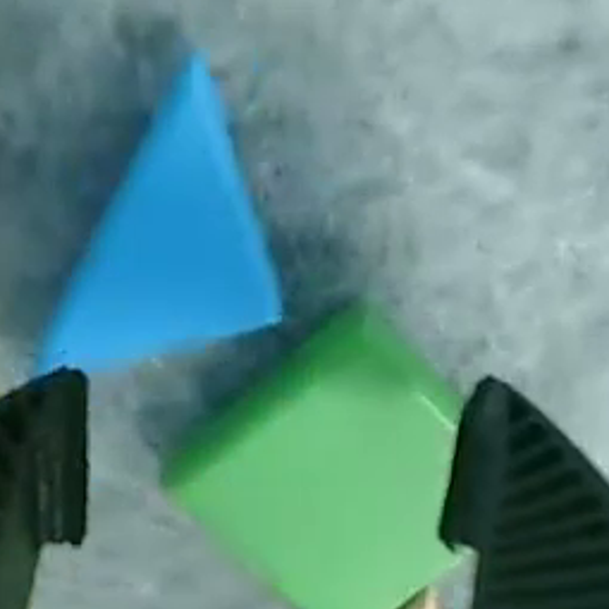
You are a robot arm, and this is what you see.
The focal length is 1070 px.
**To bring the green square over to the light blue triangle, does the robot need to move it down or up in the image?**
up

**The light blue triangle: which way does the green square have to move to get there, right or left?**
left

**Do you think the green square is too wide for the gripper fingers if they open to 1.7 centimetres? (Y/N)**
Y

